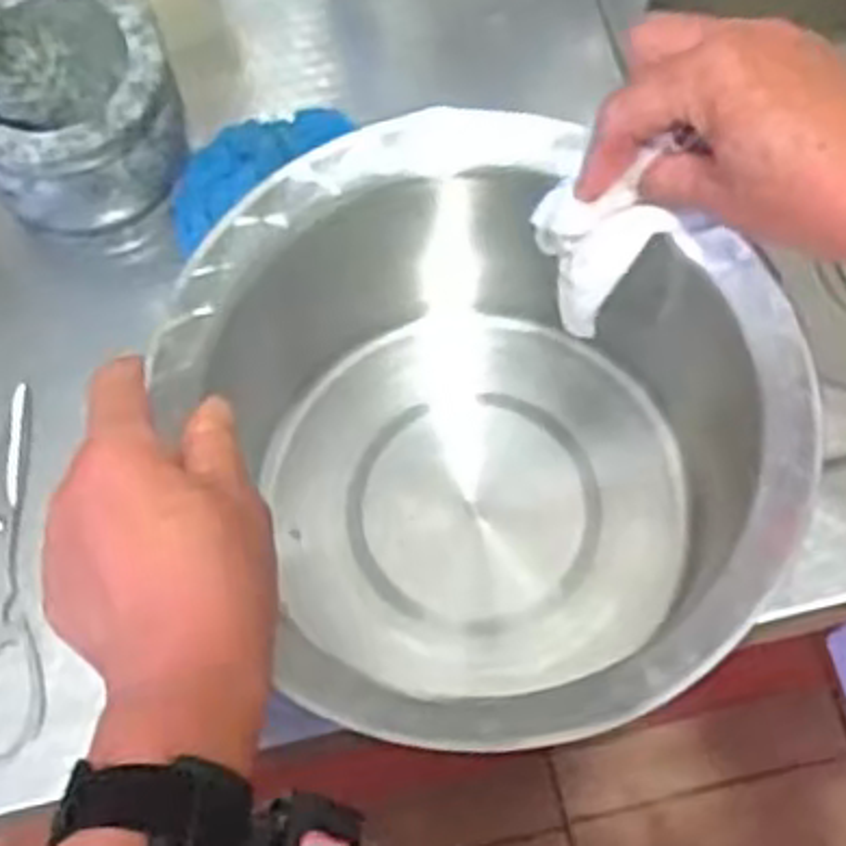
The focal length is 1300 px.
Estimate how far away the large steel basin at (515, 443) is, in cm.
54.4
